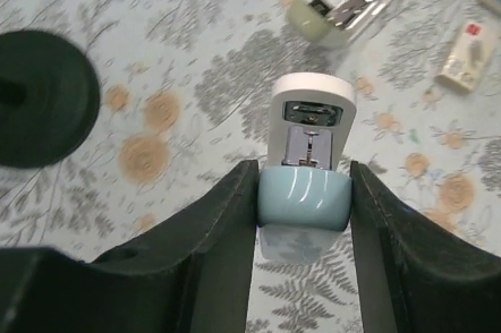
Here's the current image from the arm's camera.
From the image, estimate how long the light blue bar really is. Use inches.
Roughly 1 inch.
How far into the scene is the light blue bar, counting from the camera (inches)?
Roughly 5 inches.
